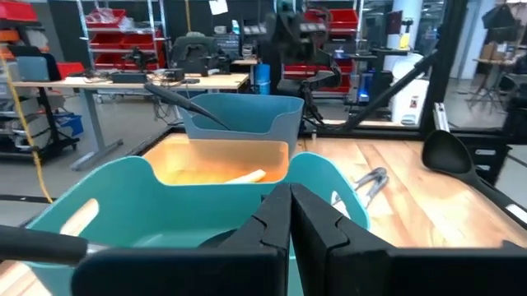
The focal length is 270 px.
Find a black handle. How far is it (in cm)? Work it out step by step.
Location: (28, 245)
Edges: (42, 261), (44, 231)
Size in pixels = √((44 − 42)² + (261 − 231)²) = 30 px
Actual size ≈ 1.6 cm
Distance from the camera = focal length × actual size / size in pixels = 270 × 1.6 / 30 = 14.4 cm
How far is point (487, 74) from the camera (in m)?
3.809
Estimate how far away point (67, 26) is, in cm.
390.8
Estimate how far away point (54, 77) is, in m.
2.138
